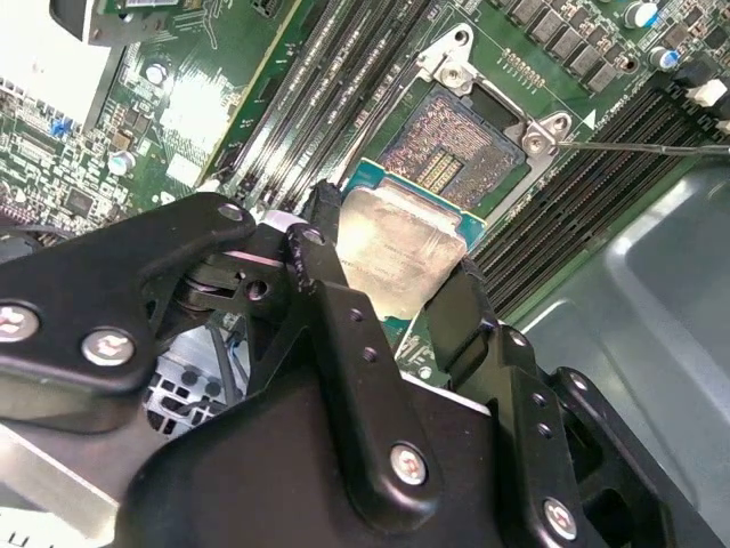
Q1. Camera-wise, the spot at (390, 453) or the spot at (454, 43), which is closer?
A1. spot at (390, 453)

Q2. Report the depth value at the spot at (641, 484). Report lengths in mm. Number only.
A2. 89

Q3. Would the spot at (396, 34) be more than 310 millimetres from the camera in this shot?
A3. nope

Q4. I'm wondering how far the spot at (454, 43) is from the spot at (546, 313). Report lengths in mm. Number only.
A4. 139

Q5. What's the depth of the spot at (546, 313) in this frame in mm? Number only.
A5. 235

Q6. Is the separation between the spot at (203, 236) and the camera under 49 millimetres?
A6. nope

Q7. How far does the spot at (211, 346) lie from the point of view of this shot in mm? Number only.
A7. 282

